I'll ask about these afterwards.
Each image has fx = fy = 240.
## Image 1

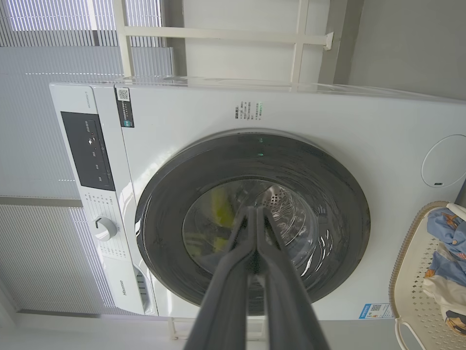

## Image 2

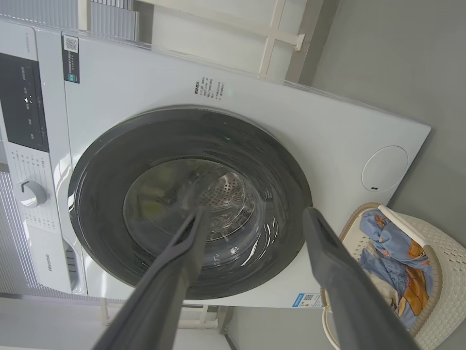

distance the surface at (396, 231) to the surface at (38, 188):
652 mm
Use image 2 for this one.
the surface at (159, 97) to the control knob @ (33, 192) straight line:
305 mm
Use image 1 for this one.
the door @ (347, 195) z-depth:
409 mm
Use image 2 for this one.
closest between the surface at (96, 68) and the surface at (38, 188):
The surface at (96, 68)
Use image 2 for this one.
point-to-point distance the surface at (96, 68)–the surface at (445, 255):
588 mm
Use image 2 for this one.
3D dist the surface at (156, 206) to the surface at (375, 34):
775 mm
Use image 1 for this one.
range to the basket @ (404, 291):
480 mm
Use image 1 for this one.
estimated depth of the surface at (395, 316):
466 mm
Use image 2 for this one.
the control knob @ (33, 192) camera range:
455 mm
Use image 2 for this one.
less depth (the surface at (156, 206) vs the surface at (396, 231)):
The surface at (396, 231)
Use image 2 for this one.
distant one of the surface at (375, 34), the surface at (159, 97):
The surface at (375, 34)
